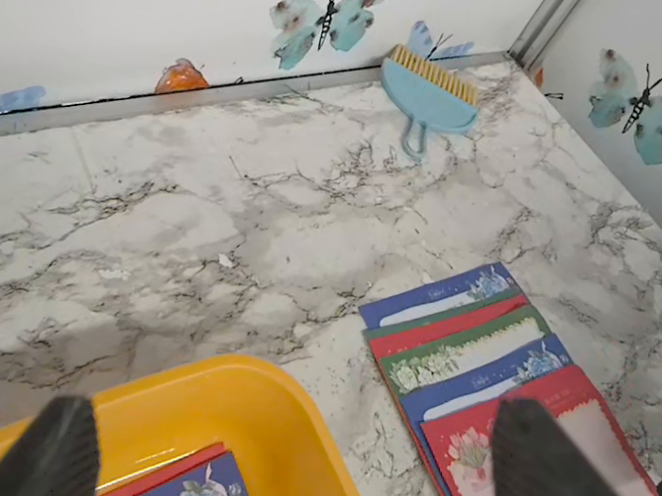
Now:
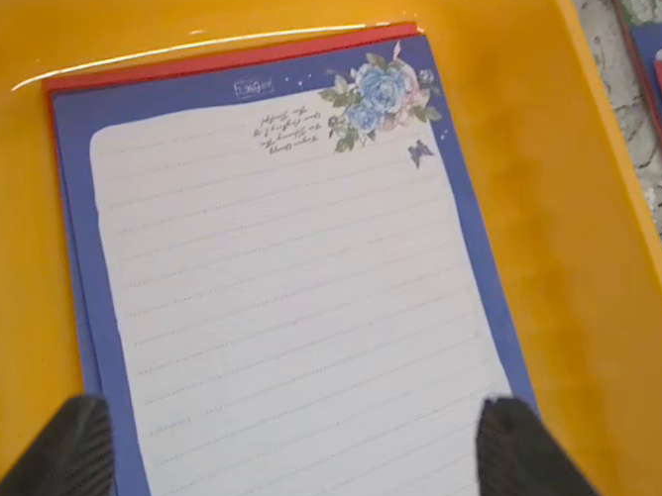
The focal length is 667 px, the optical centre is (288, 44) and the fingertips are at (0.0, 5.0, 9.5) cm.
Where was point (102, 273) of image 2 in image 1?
out of view
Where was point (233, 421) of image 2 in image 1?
out of view
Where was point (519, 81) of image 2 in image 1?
[304, 480]
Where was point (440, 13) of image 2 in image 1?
[240, 430]
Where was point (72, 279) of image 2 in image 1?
out of view
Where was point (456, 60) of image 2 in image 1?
[257, 468]
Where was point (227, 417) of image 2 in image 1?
out of view
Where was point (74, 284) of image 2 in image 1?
out of view
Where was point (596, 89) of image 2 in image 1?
[346, 480]
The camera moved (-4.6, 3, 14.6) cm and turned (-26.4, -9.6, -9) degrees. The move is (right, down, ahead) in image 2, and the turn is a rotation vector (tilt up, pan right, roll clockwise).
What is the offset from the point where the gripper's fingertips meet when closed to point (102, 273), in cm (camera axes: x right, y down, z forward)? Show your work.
In image 1: out of view, so can't triangulate
Depth ≈ 24.0 cm
Right of the camera ≈ -6.7 cm
Down from the camera ≈ 7.7 cm
From the fingertips = (right, down, depth) − fingertips = (-6.7, 7.7, 24.0) − (0.0, 5.0, 9.5) = (-6.7, 2.7, 14.5) cm
Would closing now pinch that exact spot? no
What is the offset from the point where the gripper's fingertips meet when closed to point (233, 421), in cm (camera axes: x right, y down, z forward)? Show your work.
In image 1: out of view, so can't triangulate
Depth ≈ 24.0 cm
Right of the camera ≈ -2.0 cm
Down from the camera ≈ 12.7 cm
From the fingertips = (right, down, depth) − fingertips = (-2.0, 12.7, 24.0) − (0.0, 5.0, 9.5) = (-2.0, 7.7, 14.5) cm
Would closing now pinch that exact spot? no
